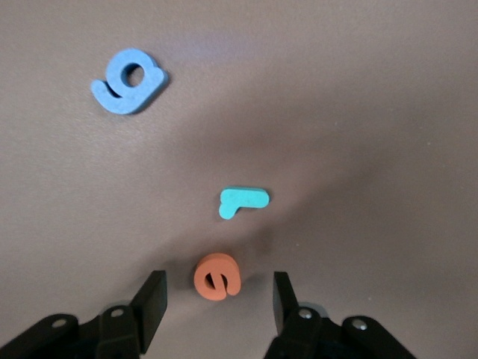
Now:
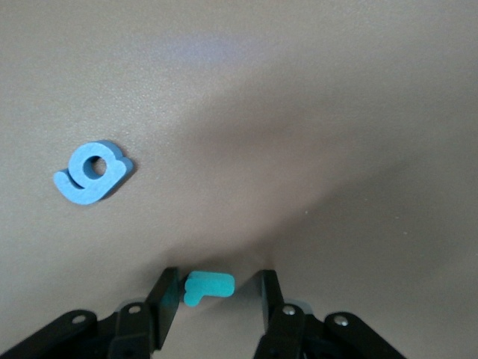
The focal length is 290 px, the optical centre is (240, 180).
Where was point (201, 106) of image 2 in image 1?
[235, 16]
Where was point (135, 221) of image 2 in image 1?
[170, 135]
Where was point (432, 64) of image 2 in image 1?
out of view
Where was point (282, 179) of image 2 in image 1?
[313, 89]
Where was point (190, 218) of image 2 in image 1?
[224, 131]
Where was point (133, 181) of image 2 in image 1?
[168, 93]
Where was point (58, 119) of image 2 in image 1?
[93, 30]
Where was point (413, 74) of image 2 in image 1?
out of view
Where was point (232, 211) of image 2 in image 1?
[265, 123]
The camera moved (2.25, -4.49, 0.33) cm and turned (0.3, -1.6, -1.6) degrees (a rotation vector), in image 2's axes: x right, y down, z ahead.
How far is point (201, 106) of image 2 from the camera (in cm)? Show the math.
Match in image 1: (235, 16)
Lens distortion: small
Corrected for the turn = (235, 16) rotated by (-0.3, 1.6, 1.6) degrees = (248, 18)
Disparity in y = 18 - 106 = -88 px
Pixels from centre = 18 - 180 = -162 px
Depth = (focal length · move down - pixels from centre · move ahead) / disparity = (290 · (-4.49) - (-162) · 0.33) / (-88) = (-1302.1 - (-53.46)) / (-88) = -1248.64 / (-88) = 14.2 cm
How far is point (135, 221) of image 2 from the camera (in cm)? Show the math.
Match in image 1: (170, 135)
Lens distortion: small
Corrected for the turn = (170, 135) rotated by (-0.3, 1.6, 1.6) degrees = (180, 135)
Disparity in y = 135 - 221 = -86 px
Pixels from centre = 135 - 180 = -45 px
Depth = (focal length · move down - pixels from centre · move ahead) / disparity = (290 · (-4.49) - (-45) · 0.33) / (-86) = (-1302.1 - (-14.85)) / (-86) = -1287.25 / (-86) = 15.0 cm
